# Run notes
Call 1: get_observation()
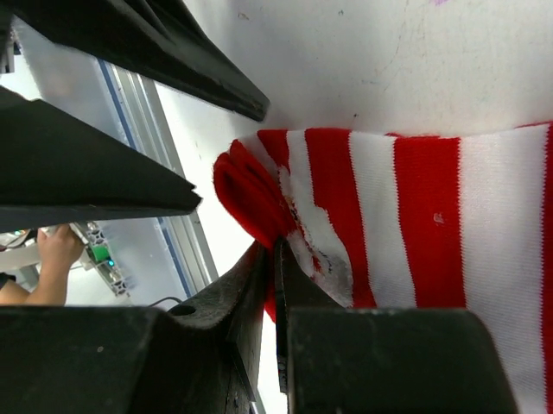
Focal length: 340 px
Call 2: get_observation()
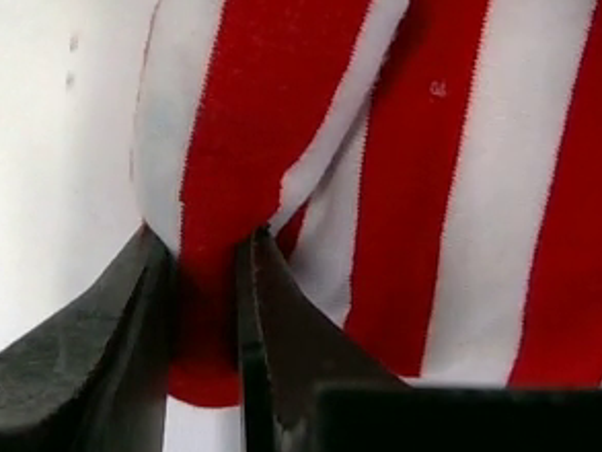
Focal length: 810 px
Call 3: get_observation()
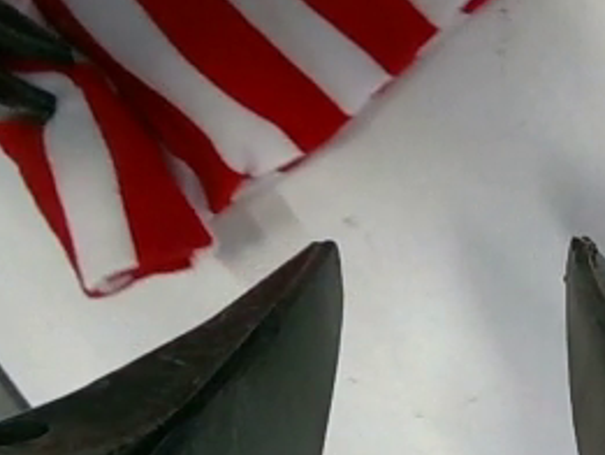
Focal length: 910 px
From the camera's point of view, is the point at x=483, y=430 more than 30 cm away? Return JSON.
{"estimate": false}

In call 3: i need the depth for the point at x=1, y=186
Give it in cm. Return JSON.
{"estimate_cm": 27.1}

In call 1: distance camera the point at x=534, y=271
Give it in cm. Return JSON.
{"estimate_cm": 7.2}

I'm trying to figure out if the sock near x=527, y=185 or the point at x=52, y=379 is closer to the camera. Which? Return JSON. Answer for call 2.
{"estimate": "point at x=52, y=379"}

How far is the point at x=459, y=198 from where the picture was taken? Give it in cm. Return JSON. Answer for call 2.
{"estimate_cm": 13.5}

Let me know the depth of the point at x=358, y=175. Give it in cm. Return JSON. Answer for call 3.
{"estimate_cm": 21.4}

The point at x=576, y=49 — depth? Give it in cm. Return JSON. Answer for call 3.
{"estimate_cm": 17.6}

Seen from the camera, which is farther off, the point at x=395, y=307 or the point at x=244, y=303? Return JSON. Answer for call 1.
{"estimate": "point at x=395, y=307"}

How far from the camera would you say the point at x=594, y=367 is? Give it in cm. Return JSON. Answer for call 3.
{"estimate_cm": 10.8}

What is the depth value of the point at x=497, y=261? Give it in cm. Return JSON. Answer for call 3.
{"estimate_cm": 20.5}

